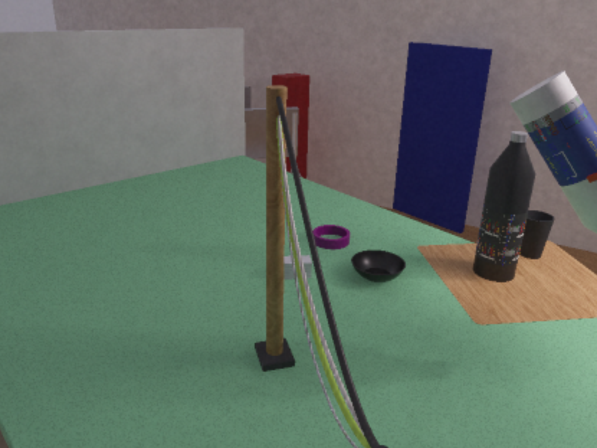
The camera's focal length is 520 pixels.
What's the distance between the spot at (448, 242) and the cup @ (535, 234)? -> 20.0 cm.
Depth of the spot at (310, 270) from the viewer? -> 109.0 cm.
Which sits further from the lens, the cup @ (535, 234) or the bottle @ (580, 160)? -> The cup.
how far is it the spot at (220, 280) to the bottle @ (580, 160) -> 69.4 cm.
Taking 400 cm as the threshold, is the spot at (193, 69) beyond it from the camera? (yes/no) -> No.
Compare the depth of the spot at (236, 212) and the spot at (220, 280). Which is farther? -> The spot at (236, 212).
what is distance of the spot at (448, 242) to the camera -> 127.3 cm.
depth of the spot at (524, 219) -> 105.2 cm.
